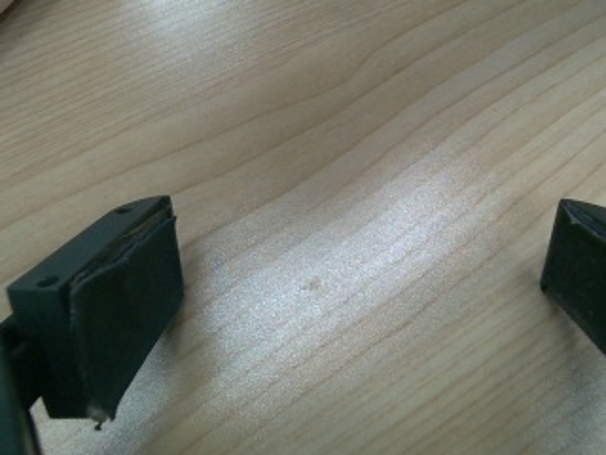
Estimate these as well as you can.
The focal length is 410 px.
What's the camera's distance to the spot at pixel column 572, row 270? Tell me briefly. The spot at pixel column 572, row 270 has a depth from the camera of 7.9 centimeters.
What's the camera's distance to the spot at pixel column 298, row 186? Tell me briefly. The spot at pixel column 298, row 186 has a depth from the camera of 11.1 centimeters.
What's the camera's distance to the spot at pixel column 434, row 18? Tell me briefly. The spot at pixel column 434, row 18 has a depth from the camera of 13.4 centimeters.
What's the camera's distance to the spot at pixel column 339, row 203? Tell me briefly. The spot at pixel column 339, row 203 has a depth from the camera of 10.8 centimeters.
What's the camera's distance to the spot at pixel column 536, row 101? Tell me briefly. The spot at pixel column 536, row 101 has a depth from the camera of 11.9 centimeters.
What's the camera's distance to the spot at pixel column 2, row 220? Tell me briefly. The spot at pixel column 2, row 220 has a depth from the camera of 11.0 centimeters.
